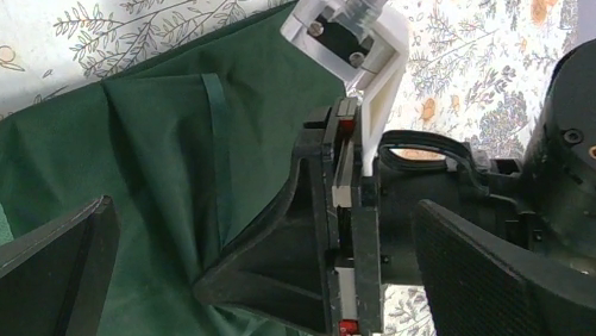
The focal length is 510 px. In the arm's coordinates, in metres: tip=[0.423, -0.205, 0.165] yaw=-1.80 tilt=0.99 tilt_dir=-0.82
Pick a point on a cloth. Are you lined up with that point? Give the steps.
Cloth: at (170, 138)
Going straight down, the gripper lands at: (77, 153)
Gap right in the picture ≈ 0.053 m
Gap up in the picture ≈ 0.004 m
Picture right, in the arm's axes = (cos(yaw), sin(yaw)) = (cos(-1.80), sin(-1.80)) = (-0.227, -0.974)
Picture up, in the arm's axes = (-sin(yaw), cos(yaw)) = (0.974, -0.227)
Move = gap right × picture right + gap up × picture up = 0.053 × (-0.227, -0.974) + 0.004 × (0.974, -0.227) = (-0.008, -0.053) m
New position = tip + move = (0.423, -0.205) + (-0.008, -0.053) = (0.415, -0.258) m
Distance to move = √((-0.008)² + (-0.053)²) = 0.054 m
Lined up (within 0.02 m)? 0.054 ≥ 0.02, so no
